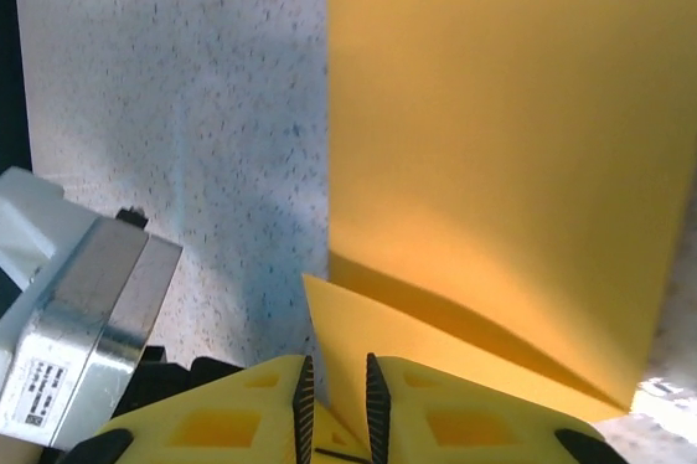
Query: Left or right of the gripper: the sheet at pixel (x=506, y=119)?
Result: right
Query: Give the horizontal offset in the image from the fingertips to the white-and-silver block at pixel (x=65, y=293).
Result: left: 5.8 centimeters
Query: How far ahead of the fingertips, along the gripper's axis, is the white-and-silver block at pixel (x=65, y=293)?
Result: 1.4 centimeters
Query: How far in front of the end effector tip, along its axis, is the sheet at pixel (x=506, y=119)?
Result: 4.3 centimeters
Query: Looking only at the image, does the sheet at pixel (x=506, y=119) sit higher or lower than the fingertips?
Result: higher
